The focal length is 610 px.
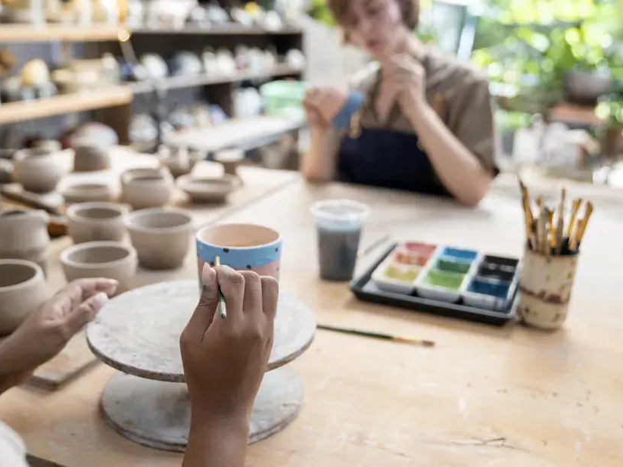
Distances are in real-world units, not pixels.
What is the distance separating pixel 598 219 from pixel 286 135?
3.55 m

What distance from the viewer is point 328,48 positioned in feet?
17.9

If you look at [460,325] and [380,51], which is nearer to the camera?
[460,325]

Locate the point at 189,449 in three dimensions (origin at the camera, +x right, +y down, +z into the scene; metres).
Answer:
(-0.14, 0.24, 0.69)

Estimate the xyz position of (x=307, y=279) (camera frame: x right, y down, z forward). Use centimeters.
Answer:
(-1, 10, 130)

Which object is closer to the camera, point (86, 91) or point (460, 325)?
point (460, 325)

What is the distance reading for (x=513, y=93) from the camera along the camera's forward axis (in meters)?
5.12

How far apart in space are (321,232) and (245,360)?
62cm

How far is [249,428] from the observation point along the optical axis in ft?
2.47

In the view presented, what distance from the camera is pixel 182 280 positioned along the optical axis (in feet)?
3.74

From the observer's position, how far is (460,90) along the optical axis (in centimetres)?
209

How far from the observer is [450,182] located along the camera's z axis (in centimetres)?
191

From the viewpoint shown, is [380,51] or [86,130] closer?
[380,51]

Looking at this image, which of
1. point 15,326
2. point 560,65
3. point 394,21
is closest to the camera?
point 15,326

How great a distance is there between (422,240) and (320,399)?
0.74m

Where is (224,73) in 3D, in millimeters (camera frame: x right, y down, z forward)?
(-629, -1153, 4393)

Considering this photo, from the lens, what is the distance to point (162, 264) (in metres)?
1.30

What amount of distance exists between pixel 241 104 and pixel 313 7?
107 cm

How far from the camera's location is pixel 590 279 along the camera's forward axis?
4.38 ft

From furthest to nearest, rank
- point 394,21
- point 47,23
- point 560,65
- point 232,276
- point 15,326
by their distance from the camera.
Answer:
point 560,65 > point 47,23 > point 394,21 > point 15,326 > point 232,276

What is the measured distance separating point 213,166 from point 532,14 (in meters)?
4.02

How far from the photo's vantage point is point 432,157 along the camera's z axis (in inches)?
76.7

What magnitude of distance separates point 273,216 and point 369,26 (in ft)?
2.54
